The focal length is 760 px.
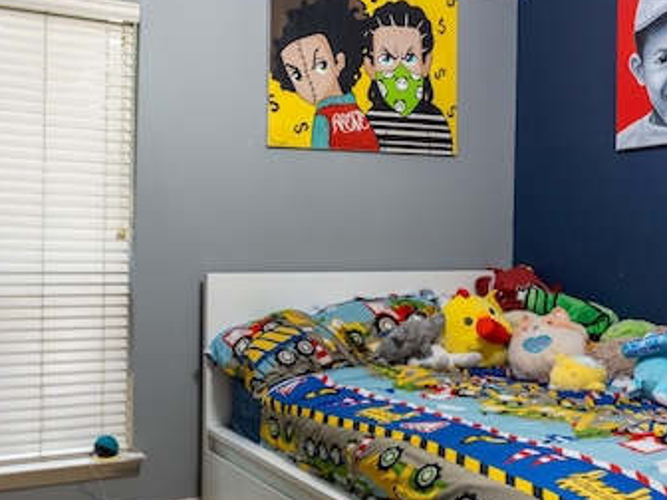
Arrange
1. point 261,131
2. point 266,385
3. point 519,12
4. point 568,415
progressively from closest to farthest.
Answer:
1. point 568,415
2. point 266,385
3. point 261,131
4. point 519,12

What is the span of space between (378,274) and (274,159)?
2.19ft

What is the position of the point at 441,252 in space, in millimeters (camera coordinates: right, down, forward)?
(496, 14, 3551)

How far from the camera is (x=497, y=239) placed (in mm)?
3722

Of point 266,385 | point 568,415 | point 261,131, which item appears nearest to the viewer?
point 568,415

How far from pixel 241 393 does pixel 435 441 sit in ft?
3.72

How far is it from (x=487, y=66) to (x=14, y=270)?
2303 mm

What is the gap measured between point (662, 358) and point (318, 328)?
3.72 feet

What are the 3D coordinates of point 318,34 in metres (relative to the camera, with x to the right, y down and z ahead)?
(-0.06, -0.90, 3.19)

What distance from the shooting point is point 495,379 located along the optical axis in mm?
2690

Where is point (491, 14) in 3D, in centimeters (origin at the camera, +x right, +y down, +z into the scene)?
(74, -111, 366)

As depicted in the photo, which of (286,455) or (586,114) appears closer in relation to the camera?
(286,455)

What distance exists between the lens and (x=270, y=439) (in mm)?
2487

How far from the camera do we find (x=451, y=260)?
358 centimetres

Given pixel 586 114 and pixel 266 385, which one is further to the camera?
pixel 586 114

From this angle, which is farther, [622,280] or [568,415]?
[622,280]

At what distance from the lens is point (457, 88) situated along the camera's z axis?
11.6 ft

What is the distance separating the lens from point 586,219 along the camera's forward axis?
131 inches

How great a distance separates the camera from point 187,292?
2978 millimetres

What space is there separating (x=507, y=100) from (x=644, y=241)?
100cm

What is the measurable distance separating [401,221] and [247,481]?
139 centimetres

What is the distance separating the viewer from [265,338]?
8.93ft

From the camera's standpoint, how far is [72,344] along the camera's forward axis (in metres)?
2.79
